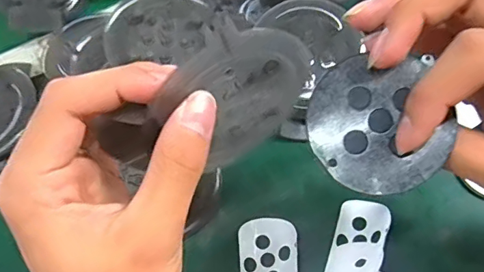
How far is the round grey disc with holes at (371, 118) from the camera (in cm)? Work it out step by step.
Edge pixels: (305, 124), (458, 124)
True size ≈ 6.6 cm
Size in pixels = 458 − 305 = 153 px
Focal length ≈ 460 px
Distance = focal length × true size / size in pixels = 460 × 6.6 / 153 = 19.8 cm
